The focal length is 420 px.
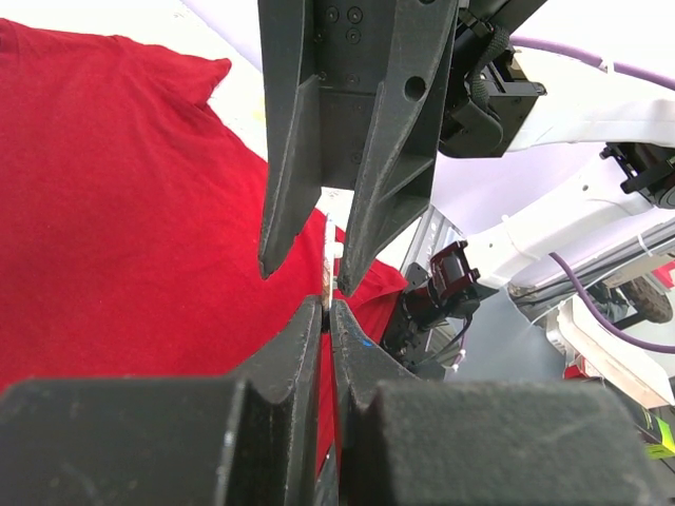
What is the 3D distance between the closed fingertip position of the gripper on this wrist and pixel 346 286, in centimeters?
1.1

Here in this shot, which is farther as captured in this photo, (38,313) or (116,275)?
(116,275)

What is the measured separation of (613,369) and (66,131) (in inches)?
39.05

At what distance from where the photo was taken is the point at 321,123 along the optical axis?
7.20 inches

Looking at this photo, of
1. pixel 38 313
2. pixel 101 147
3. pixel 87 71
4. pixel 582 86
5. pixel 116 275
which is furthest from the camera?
pixel 87 71

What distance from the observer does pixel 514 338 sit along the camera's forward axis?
0.782 m

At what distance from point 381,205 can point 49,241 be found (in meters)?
0.368

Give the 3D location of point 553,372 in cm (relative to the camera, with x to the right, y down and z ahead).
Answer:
(43.6, 22.5, 79.7)

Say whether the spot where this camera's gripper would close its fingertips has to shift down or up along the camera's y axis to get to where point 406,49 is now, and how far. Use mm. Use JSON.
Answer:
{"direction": "up", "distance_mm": 94}

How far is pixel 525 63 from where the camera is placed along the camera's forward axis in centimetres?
29.4

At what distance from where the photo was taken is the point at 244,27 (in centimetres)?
76.7

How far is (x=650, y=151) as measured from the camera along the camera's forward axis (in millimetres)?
384

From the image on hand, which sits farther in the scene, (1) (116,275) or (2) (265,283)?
(2) (265,283)

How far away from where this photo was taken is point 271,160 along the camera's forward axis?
0.164 m

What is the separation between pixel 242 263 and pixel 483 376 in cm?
43.5

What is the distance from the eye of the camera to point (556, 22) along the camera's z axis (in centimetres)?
56.2

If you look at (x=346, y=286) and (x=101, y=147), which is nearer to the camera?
(x=346, y=286)

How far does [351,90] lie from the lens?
0.173m

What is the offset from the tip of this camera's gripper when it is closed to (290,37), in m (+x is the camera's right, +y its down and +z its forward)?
(-0.014, -0.105, 0.014)

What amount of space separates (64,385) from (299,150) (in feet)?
0.468

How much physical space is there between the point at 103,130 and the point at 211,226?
173mm

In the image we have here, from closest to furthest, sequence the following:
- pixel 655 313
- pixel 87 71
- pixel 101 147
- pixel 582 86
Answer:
pixel 582 86 < pixel 101 147 < pixel 87 71 < pixel 655 313

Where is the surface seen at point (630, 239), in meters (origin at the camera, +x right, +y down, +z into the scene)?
(0.536, -0.030, 0.728)

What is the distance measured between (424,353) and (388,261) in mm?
161

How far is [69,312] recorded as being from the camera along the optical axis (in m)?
0.373

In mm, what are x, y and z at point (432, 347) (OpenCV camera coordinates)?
(159, 139, 633)

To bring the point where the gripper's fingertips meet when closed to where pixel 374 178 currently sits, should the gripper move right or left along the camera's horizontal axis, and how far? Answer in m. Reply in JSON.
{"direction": "right", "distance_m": 0.019}
